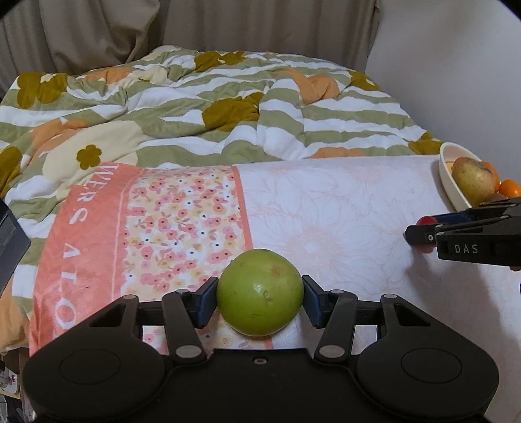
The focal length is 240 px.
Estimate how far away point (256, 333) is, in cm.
12.5
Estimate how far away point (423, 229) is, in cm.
17.8
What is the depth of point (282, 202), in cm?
22.0
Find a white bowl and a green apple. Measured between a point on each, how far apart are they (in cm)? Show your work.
White bowl: pixel (449, 152), depth ≈ 28.7 cm
Green apple: pixel (259, 288), depth ≈ 12.0 cm
Gap across the image ≈ 33.4 cm
Depth gap = 28.7 - 12.0 = 16.7 cm
Distance = sqrt(gap across the image^2 + depth gap^2) = sqrt(33.4^2 + 16.7^2) = 37.3 cm
